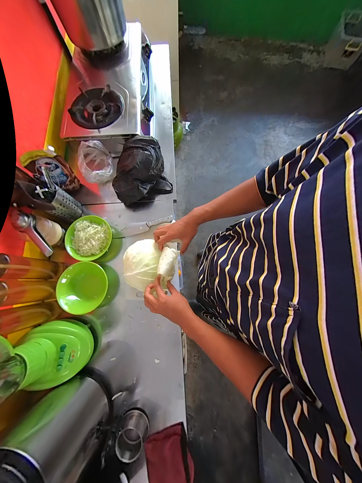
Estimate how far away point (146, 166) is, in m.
0.58
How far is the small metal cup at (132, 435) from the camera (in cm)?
46.9
